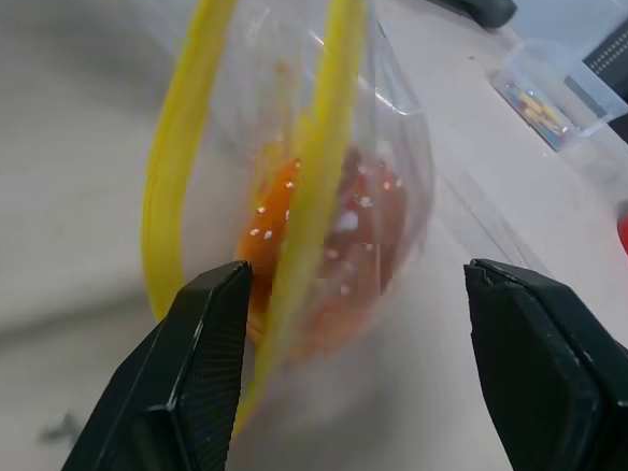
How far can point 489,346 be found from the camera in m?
0.085

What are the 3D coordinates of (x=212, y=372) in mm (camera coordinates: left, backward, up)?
(17, -71, -23)

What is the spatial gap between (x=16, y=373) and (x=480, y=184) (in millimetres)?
233

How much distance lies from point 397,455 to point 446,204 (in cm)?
13.1

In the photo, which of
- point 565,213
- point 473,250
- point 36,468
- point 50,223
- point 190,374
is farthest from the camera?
point 565,213

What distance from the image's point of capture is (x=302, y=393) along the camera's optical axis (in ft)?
0.402

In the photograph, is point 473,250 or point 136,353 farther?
point 473,250

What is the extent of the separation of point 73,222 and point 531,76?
362 millimetres

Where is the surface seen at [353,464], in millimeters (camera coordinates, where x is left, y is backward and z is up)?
(-11, -119, -63)

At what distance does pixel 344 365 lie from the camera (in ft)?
0.436

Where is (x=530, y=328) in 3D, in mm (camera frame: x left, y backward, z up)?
(-35, -69, -15)

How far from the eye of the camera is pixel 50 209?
0.394 ft

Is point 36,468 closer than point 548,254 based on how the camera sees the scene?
Yes

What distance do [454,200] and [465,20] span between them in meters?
0.311

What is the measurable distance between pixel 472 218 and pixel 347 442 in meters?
0.143

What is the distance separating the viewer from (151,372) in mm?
63

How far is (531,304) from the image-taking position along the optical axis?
0.072m

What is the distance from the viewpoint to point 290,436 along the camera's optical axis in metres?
0.114

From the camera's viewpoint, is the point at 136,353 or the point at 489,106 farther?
the point at 489,106

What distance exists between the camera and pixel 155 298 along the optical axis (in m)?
0.114

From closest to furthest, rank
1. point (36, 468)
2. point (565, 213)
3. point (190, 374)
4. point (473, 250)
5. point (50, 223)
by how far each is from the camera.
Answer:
point (190, 374), point (36, 468), point (50, 223), point (473, 250), point (565, 213)

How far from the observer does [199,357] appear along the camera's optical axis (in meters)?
0.067
